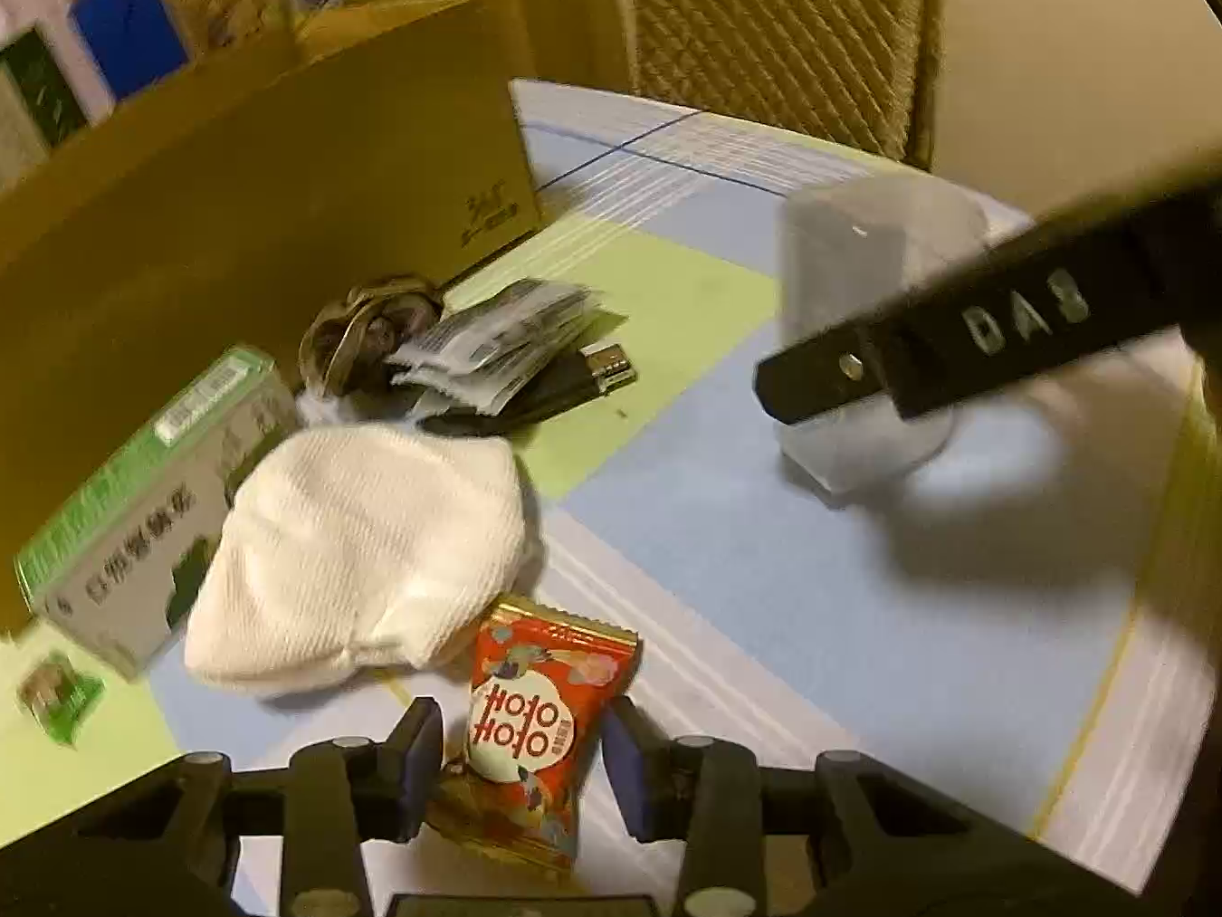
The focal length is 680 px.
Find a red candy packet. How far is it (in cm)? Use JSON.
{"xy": [543, 675], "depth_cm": 15.4}
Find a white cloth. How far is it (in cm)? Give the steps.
Pixel: (367, 540)
Edges: (212, 564), (524, 549)
Apparent size = sqrt((524 - 212)**2 + (564 - 549)**2) = 312 px
Physical size ~ 8.8 cm
Distance = focal length * physical size / apparent size = 680 * 8.8 / 312 = 19.2 cm
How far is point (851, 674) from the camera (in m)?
0.16
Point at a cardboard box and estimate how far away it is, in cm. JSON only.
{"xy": [116, 568], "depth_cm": 19.3}
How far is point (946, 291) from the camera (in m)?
0.08
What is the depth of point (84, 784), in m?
0.19
